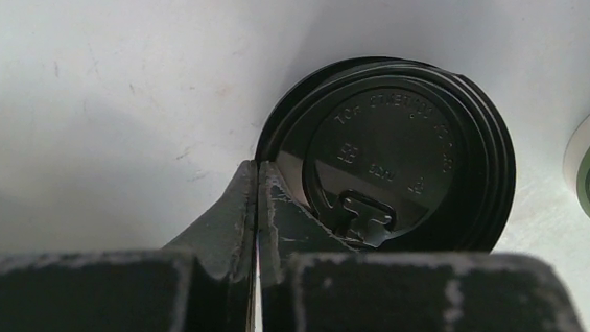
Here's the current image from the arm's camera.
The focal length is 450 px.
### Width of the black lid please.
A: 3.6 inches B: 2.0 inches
A

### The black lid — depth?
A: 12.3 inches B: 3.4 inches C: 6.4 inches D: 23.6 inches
C

